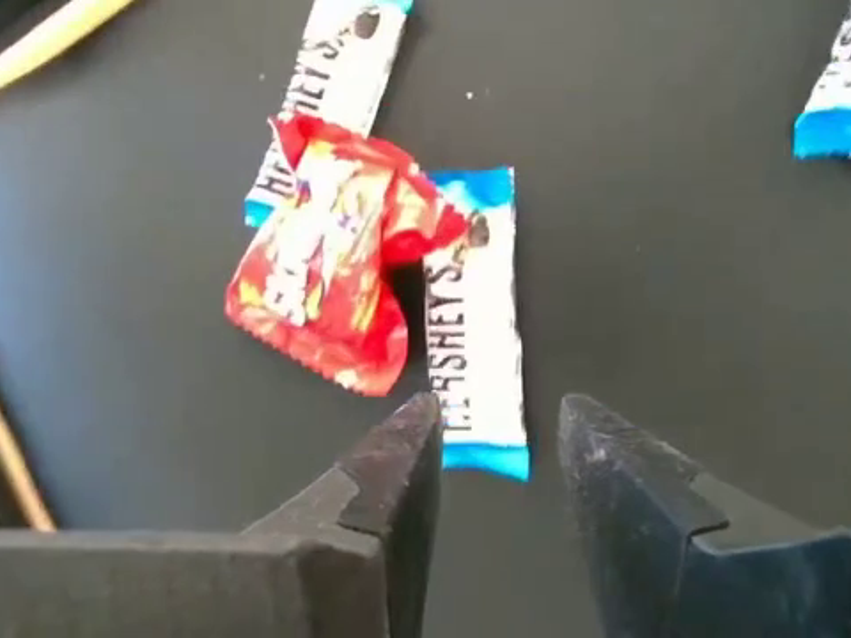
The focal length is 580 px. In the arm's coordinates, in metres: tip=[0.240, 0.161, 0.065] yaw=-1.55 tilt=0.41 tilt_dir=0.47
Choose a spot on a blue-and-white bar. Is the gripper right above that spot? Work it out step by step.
Blue-and-white bar: at (474, 365)
Going straight down, the gripper lands at: (530, 389)
Offset right in the image: about -0.018 m
Offset up in the image: about 0.007 m
Image right, in the arm's axes = (cos(yaw), sin(yaw)) = (cos(-1.55), sin(-1.55)) = (0.021, -1.000)
Image up, in the arm's axes = (-sin(yaw), cos(yaw)) = (1.000, 0.021)
Move = offset right * image right + offset up * image up = -0.018 * (0.021, -1.000) + 0.007 * (1.000, 0.021) = (0.007, 0.018) m
New position = tip + move = (0.240, 0.161) + (0.007, 0.018) = (0.247, 0.179) m
Distance to move = sqrt(0.007^2 + 0.018^2) = 0.019 m
Lined up (within 0.02 m)? 0.019 < 0.02, so yes
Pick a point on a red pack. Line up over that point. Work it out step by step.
Red pack: at (335, 259)
Going straight down, the gripper lands at: (530, 389)
Offset right in the image: about -0.056 m
Offset up in the image: about 0.040 m
Image right, in the arm's axes = (cos(yaw), sin(yaw)) = (cos(-1.55), sin(-1.55)) = (0.021, -1.000)
Image up, in the arm's axes = (-sin(yaw), cos(yaw)) = (1.000, 0.021)
Move = offset right * image right + offset up * image up = -0.056 * (0.021, -1.000) + 0.040 * (1.000, 0.021) = (0.039, 0.057) m
New position = tip + move = (0.240, 0.161) + (0.039, 0.057) = (0.279, 0.218) m
Distance to move = sqrt(0.039^2 + 0.057^2) = 0.069 m
Lined up before moving (within 0.02 m)? 0.069 >= 0.02, so no
